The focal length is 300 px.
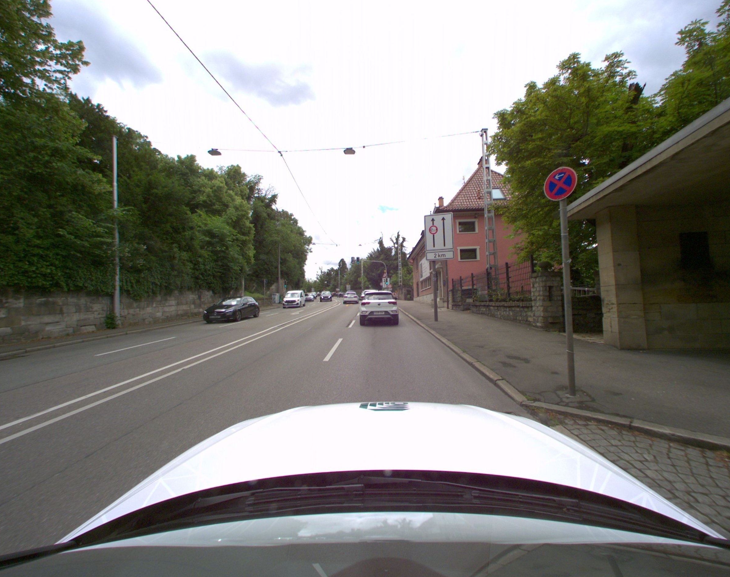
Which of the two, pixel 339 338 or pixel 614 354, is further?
pixel 339 338

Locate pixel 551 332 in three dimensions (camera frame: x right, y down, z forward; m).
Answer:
(5.25, 1.21, 8.09)

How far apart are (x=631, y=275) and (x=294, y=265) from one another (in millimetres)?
45071

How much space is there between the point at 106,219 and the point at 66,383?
10.8 m

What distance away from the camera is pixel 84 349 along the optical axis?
958 centimetres

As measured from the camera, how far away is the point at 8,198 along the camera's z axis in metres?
10.4

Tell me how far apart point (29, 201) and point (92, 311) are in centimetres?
455

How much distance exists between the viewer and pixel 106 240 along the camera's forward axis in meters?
12.3

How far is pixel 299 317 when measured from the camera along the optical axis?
59.3 feet

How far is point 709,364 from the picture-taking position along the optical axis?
4.39m

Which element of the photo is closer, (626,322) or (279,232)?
(626,322)

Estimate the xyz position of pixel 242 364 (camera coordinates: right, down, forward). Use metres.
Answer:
(-2.61, 1.61, 6.51)

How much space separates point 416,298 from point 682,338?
29521 millimetres

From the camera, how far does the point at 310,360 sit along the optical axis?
6.69 m

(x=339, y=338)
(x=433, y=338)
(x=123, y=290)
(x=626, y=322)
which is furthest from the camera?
(x=123, y=290)

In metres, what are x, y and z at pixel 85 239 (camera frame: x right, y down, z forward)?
(-10.77, -1.88, 12.07)

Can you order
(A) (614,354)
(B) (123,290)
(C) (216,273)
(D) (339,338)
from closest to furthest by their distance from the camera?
(A) (614,354) < (D) (339,338) < (B) (123,290) < (C) (216,273)

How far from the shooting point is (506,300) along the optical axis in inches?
450

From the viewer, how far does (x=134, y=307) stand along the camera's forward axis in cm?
1543

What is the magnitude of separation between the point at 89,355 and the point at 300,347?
5.62m

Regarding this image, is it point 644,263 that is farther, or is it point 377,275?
point 377,275

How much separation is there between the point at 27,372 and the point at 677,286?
13.9m

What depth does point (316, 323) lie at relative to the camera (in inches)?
567
